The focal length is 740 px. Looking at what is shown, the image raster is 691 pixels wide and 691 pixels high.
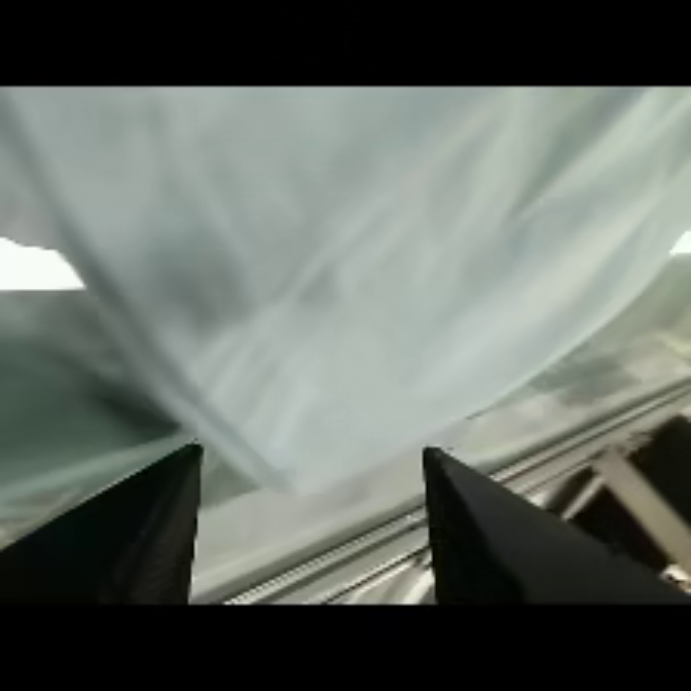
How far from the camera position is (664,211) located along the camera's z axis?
28.3 centimetres

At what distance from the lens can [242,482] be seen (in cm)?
21.0

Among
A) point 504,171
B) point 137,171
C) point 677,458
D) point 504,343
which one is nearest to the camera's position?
point 137,171

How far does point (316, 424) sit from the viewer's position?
0.214 m

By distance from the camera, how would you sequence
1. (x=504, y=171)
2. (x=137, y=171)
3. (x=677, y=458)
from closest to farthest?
(x=137, y=171) < (x=504, y=171) < (x=677, y=458)

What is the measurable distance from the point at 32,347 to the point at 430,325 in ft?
0.401

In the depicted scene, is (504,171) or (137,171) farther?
(504,171)

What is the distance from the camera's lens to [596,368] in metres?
0.370

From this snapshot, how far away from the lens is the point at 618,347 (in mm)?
369

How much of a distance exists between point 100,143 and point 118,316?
3.6cm

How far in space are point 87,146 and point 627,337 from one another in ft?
1.051

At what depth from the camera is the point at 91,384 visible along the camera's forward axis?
0.144 meters

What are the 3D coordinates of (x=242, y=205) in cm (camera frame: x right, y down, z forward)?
(-1.5, -2.8, 13.8)

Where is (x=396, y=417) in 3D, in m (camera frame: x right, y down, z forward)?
(0.025, 0.020, 0.247)

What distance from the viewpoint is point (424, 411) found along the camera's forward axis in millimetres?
259

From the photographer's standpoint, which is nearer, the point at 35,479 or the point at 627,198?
the point at 35,479

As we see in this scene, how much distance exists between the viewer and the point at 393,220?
0.563ft

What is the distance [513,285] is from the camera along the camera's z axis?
0.238 m

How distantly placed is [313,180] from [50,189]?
53mm

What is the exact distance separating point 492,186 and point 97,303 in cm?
10.8

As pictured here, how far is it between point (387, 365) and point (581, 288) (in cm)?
10.2

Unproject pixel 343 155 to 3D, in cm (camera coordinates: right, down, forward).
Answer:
(0.4, -4.0, 14.7)

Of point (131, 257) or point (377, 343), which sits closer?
point (131, 257)
